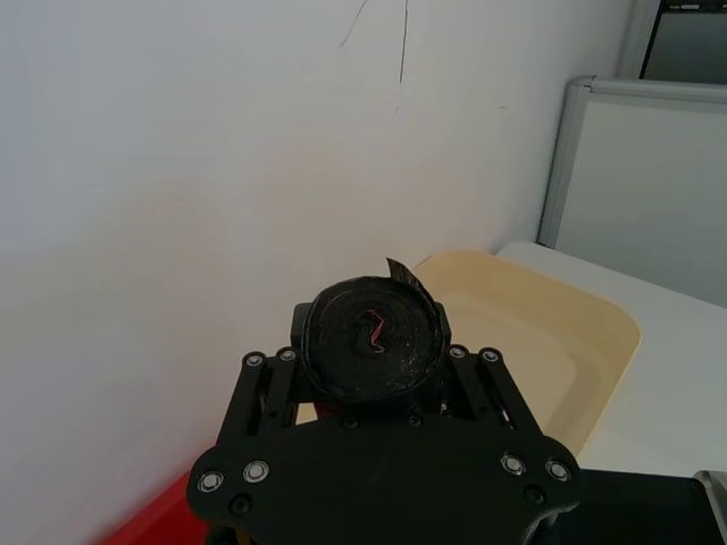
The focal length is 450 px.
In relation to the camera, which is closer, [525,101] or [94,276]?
[94,276]

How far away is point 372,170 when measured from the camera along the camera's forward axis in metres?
0.431

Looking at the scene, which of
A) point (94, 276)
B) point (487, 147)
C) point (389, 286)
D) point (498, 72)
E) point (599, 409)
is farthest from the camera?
point (487, 147)

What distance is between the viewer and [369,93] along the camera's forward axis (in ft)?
1.279

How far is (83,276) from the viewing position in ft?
0.863

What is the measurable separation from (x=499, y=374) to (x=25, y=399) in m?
0.274

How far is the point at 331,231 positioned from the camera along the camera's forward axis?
416mm

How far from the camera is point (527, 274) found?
539 mm

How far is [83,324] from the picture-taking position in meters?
0.273

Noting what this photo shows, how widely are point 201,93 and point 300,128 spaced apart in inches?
3.41

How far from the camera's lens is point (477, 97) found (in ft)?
1.740

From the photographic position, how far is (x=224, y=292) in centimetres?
34.7

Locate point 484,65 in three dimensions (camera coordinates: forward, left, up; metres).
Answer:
(0.518, -0.140, 0.247)

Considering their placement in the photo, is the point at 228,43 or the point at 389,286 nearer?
the point at 389,286

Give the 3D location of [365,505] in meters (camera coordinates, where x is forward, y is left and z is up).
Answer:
(0.095, 0.000, -0.048)

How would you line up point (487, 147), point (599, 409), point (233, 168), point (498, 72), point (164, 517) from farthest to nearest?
1. point (487, 147)
2. point (498, 72)
3. point (599, 409)
4. point (164, 517)
5. point (233, 168)

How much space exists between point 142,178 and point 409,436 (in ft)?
0.774

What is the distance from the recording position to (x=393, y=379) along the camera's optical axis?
132 millimetres

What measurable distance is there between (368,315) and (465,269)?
46.5 cm

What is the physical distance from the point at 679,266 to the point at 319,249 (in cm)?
65.9

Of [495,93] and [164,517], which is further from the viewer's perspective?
[495,93]

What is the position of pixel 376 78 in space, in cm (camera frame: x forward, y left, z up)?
(38.9, -1.1, 17.3)

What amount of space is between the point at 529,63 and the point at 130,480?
0.660 meters
